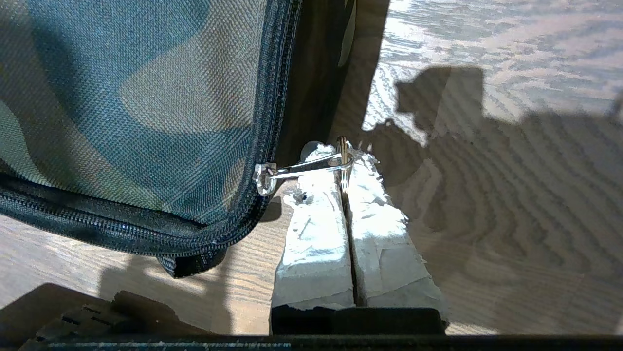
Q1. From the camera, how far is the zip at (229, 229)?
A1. Approx. 12.1cm

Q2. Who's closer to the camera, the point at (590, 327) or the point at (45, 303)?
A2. The point at (590, 327)

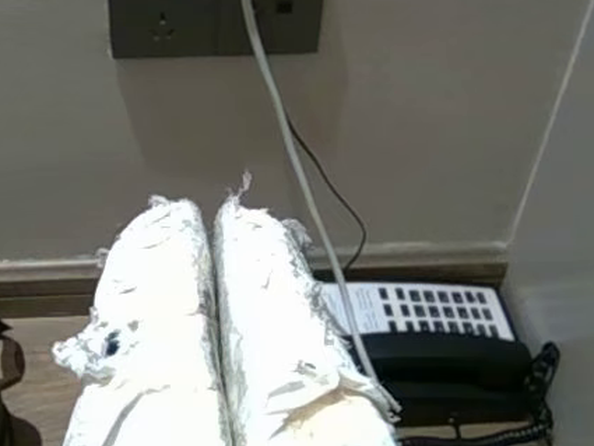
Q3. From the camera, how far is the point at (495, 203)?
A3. Approx. 97.0cm

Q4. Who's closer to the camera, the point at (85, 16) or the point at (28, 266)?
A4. The point at (85, 16)

